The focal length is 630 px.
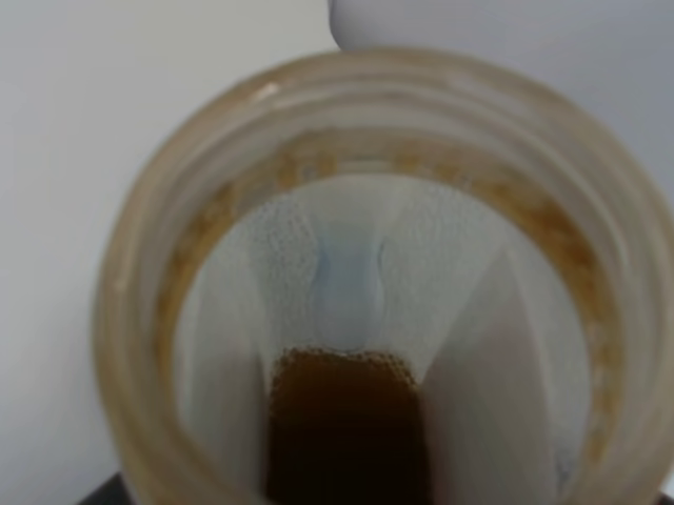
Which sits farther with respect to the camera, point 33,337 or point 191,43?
point 191,43

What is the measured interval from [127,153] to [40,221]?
68 mm

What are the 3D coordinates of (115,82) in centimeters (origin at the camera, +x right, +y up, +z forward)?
(-14.1, 11.2, 41.2)

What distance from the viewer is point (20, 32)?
0.412 meters

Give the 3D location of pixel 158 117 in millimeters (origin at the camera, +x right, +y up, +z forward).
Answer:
(-111, 88, 403)

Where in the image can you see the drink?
[343,425]

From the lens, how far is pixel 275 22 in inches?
18.82

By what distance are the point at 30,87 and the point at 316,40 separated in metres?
0.201

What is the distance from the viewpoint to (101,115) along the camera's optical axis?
39.6 cm

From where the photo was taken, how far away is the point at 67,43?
0.417 metres

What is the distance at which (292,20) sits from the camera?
0.484 m

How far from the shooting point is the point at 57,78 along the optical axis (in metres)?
0.400

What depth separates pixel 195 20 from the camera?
0.460 meters

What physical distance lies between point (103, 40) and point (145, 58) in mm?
30

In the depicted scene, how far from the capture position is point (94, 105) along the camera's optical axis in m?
0.398

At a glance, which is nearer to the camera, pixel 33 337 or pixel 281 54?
pixel 33 337

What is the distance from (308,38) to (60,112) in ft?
0.612
